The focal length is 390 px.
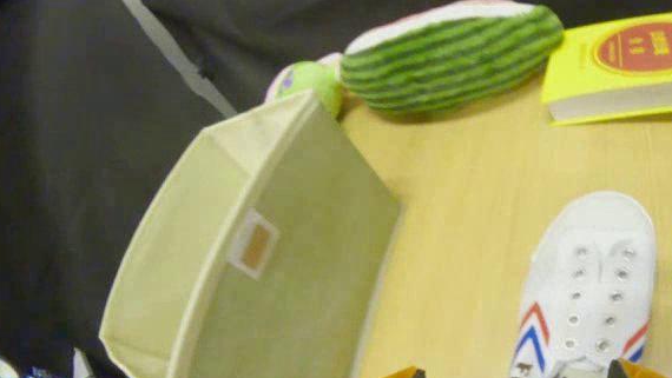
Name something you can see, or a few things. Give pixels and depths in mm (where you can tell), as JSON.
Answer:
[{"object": "small green ball", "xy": [310, 84]}, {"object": "striped green watermelon plush", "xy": [448, 57], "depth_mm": 388}, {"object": "wooden table", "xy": [478, 180], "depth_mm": 374}, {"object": "beige fabric storage box", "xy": [254, 263], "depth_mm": 259}, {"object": "yellow book", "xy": [666, 68], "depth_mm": 255}]

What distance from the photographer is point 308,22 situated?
2.487ft

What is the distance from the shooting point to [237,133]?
0.394 m

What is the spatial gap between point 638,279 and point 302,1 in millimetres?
798

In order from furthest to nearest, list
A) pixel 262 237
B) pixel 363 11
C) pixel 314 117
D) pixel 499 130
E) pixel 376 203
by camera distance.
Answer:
pixel 363 11, pixel 499 130, pixel 376 203, pixel 314 117, pixel 262 237

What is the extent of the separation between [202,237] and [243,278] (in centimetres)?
19.4

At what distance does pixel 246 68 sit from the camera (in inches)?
37.50

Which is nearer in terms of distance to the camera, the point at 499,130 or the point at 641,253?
the point at 641,253

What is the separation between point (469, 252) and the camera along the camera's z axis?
0.316 metres

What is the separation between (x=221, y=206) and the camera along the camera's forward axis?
0.444m

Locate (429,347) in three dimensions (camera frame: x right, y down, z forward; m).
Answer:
(0.065, 0.143, 0.274)

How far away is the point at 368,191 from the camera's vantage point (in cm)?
36.2

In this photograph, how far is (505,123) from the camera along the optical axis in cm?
41.8

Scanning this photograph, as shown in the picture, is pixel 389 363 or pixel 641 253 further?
pixel 389 363

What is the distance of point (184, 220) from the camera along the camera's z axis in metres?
0.409

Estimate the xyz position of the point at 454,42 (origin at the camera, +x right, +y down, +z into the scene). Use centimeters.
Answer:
(11.1, -18.3, 37.9)

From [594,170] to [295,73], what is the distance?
44.7 cm

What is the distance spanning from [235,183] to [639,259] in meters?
0.418
